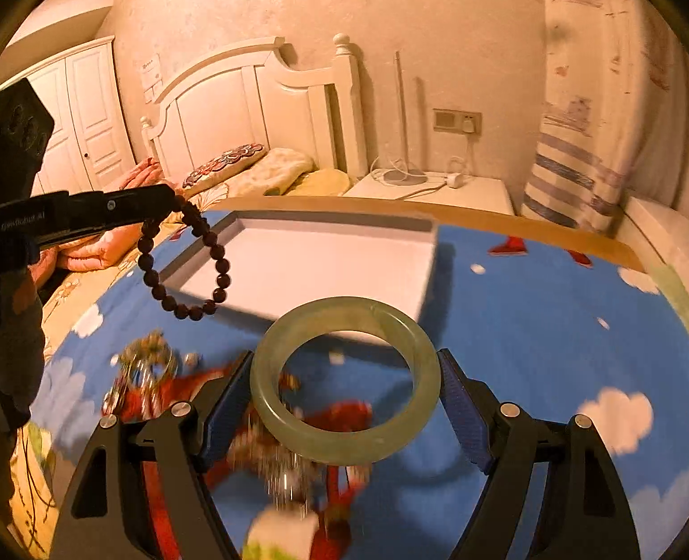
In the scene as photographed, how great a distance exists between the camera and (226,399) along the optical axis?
0.079m

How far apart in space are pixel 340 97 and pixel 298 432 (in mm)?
1048

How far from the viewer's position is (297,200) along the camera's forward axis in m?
0.471

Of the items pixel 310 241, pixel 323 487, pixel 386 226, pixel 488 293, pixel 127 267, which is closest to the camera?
pixel 323 487

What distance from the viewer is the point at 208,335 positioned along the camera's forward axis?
0.238 m

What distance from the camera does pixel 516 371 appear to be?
168mm

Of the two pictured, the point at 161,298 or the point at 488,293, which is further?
the point at 488,293

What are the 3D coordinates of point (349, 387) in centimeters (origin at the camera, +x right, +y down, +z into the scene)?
(0.4, 7.5, 18.4)

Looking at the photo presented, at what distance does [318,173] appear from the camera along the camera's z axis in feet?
3.338

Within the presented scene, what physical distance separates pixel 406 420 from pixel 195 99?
1620 millimetres

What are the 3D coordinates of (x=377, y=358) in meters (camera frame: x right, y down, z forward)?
(0.025, 0.058, 0.198)

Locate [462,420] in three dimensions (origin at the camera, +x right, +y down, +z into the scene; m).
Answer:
(0.039, 0.047, 0.077)

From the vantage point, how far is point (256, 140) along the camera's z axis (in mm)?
1125

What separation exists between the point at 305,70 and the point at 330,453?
3.976 ft

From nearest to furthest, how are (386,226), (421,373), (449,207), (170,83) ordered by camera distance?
(421,373) < (386,226) < (449,207) < (170,83)

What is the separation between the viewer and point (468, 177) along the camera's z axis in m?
0.874

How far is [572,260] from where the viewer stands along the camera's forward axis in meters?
0.247

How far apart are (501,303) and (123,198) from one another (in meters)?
0.292

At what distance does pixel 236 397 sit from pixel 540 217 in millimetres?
754

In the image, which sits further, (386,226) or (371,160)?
(371,160)

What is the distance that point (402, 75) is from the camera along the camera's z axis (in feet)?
2.508

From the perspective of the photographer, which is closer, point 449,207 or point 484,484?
point 484,484
